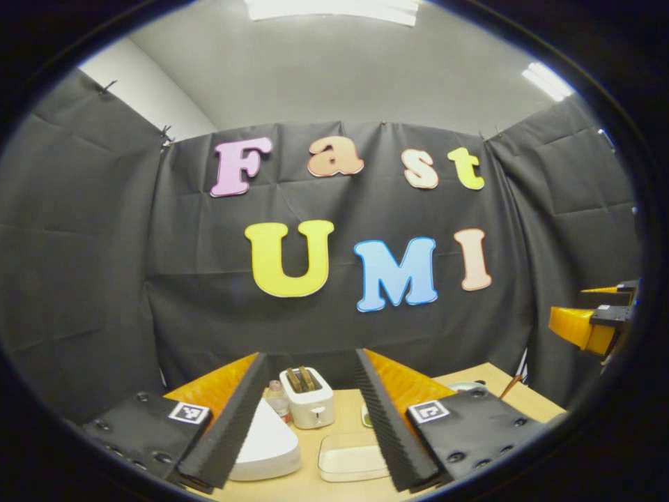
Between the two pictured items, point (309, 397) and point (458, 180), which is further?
point (458, 180)

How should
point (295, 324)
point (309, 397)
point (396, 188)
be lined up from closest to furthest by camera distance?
point (309, 397) < point (295, 324) < point (396, 188)

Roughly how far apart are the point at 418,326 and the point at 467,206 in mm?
692

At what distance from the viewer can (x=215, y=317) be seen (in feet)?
2.65

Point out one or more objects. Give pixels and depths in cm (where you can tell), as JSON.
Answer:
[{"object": "shallow pale container", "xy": [352, 457]}, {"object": "white rice cooker", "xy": [265, 443]}, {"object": "small bottle", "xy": [277, 399], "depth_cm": 50.7}, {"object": "white toaster", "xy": [308, 397], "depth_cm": 51.4}]

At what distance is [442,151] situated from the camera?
999 mm

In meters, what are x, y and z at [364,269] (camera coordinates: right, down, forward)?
(0.121, 0.084, 0.891)

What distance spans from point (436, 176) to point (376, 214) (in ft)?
1.37

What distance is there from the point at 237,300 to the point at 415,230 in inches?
32.64

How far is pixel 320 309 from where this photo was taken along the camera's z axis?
0.87m

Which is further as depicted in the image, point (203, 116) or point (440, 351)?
point (203, 116)

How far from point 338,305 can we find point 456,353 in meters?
0.67

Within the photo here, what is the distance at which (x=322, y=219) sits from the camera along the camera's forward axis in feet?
2.99

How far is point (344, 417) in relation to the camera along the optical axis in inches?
22.30

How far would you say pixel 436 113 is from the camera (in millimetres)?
1911

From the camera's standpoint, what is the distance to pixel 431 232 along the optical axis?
934mm

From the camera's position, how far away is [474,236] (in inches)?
35.82

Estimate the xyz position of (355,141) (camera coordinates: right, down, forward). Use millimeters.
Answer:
(119, -610, 978)
